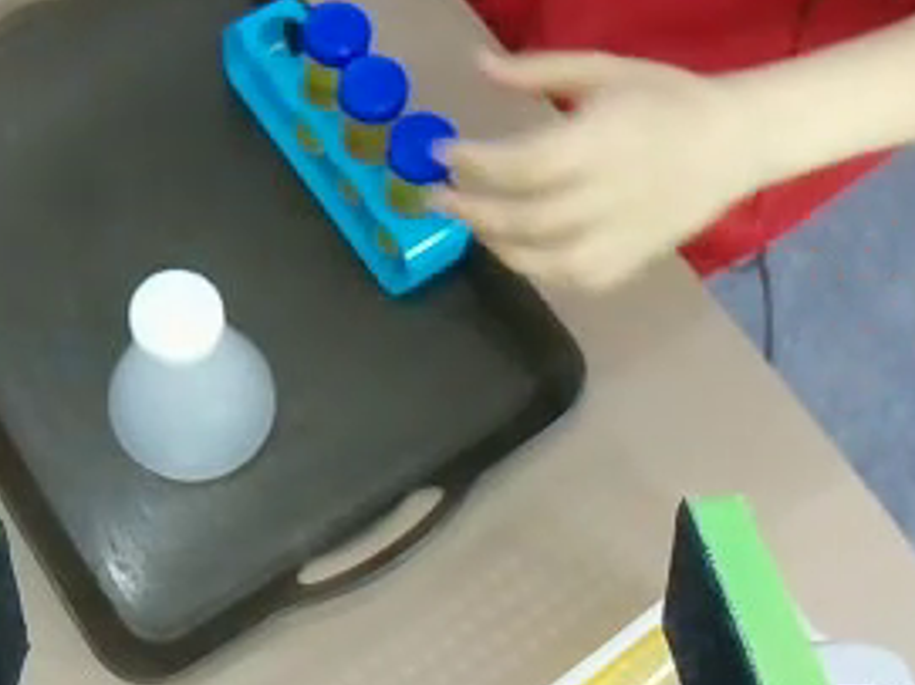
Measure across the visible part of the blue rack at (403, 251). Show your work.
Actual size: about 17.3 cm
Edges: (246, 17), (435, 276)
Size in pixels = sqrt((435 - 246)^2 + (276 - 17)^2) = 321 px
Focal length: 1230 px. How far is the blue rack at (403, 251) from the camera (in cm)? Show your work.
Distance from the camera = focal length * actual size / size in pixels = 1230 * 17.3 / 321 = 66.3 cm
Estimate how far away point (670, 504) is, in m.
0.61
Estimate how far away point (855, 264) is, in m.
1.67
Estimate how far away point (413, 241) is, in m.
0.61
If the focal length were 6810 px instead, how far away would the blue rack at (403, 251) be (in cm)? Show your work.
Distance from the camera = focal length * actual size / size in pixels = 6810 * 17.3 / 321 = 367.0 cm
